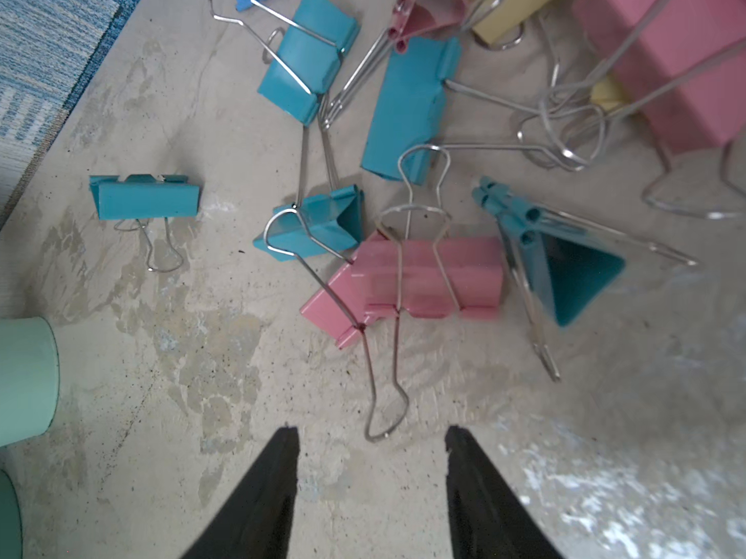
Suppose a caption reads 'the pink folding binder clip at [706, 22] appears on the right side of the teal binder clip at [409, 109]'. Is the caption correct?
yes
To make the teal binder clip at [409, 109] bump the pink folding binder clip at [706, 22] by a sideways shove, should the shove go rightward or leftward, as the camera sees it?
rightward
